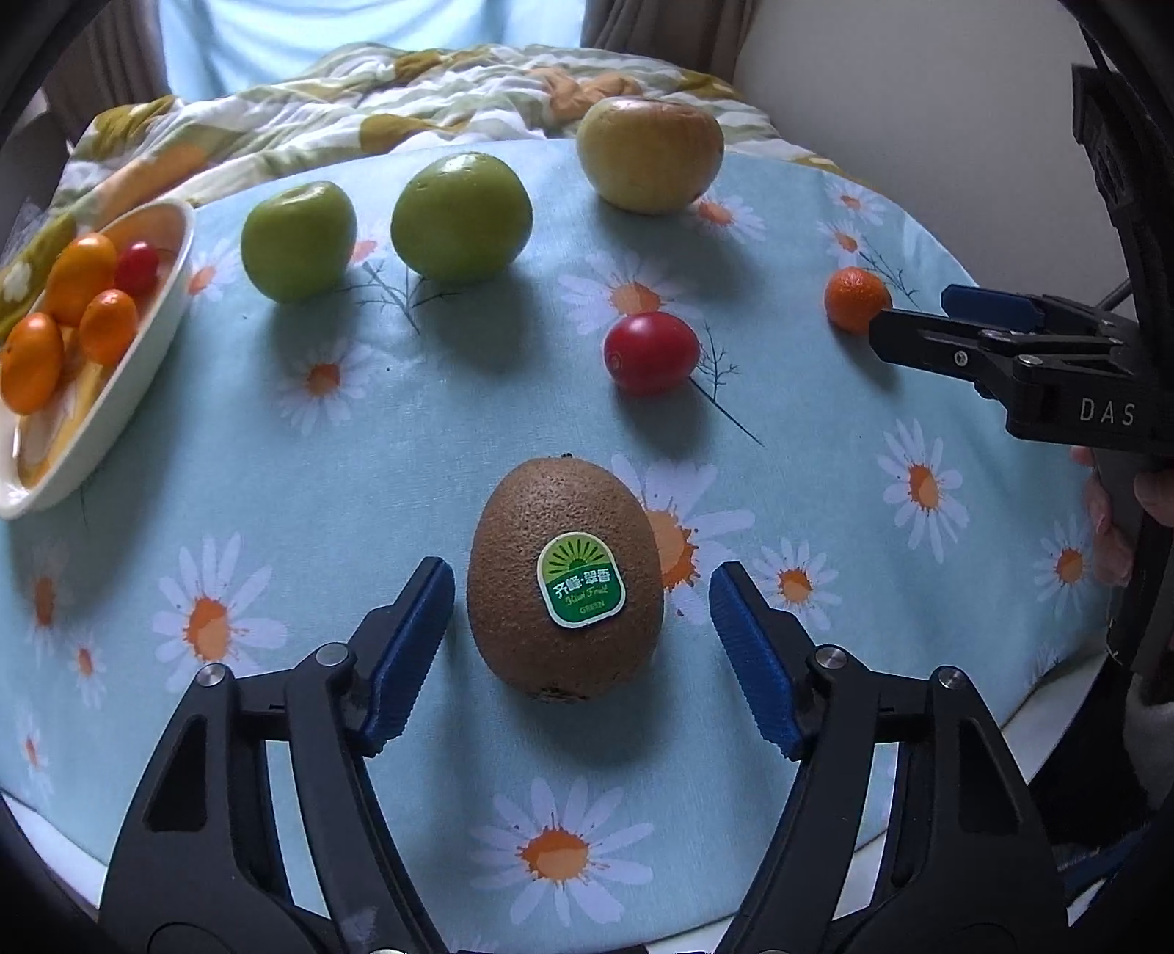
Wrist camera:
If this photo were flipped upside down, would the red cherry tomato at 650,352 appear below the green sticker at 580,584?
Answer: yes
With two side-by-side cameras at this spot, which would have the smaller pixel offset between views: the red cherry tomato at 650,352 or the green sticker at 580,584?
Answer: the red cherry tomato
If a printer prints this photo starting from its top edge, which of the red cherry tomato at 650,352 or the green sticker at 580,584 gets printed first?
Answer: the red cherry tomato
